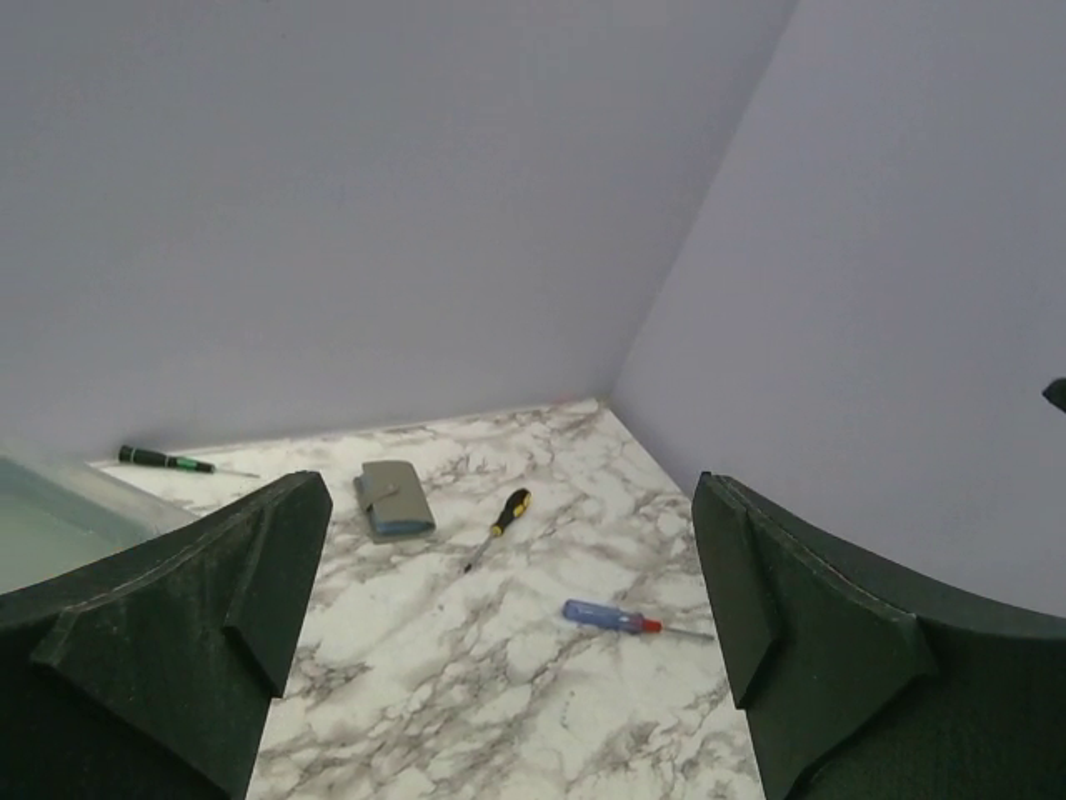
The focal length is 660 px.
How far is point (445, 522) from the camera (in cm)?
81.8
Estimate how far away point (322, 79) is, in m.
0.585
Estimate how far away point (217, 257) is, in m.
0.643
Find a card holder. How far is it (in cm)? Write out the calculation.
Pixel: (390, 492)
Edges: (363, 510), (422, 489)
Size in pixels = sqrt((422 - 363)^2 + (510 - 489)^2) = 63 px
Physical size: about 7.4 cm
Depth = focal length * physical size / size in pixels = 660 * 7.4 / 63 = 77.5 cm
